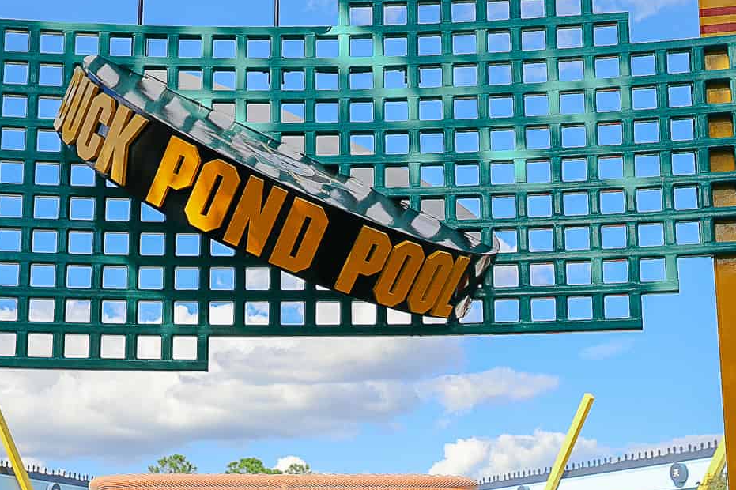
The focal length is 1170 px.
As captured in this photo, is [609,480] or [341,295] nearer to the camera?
[341,295]

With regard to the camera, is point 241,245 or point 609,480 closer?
point 241,245

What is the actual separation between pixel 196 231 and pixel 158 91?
839 millimetres

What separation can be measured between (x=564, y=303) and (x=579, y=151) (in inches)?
34.9

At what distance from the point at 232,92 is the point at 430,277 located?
1659 mm

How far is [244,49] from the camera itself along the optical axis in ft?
23.0

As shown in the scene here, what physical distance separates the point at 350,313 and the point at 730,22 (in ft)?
9.10

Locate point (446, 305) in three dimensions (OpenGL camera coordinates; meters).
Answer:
(0.44, -0.34, -6.55)

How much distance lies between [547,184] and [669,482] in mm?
48985

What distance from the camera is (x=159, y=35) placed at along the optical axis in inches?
277

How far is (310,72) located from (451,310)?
1.65m

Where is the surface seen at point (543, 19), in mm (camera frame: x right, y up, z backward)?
(1034, 1329, -7058)

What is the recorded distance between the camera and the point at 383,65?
22.9 ft

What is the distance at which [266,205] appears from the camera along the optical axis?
20.5 ft

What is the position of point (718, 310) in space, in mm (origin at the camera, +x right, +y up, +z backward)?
(1959, -373, -6601)

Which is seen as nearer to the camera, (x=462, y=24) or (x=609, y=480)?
(x=462, y=24)

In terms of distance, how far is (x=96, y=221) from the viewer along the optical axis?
270 inches

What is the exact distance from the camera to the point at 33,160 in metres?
6.89

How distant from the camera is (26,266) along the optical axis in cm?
670

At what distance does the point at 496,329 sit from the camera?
671 cm

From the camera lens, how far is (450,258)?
6381mm
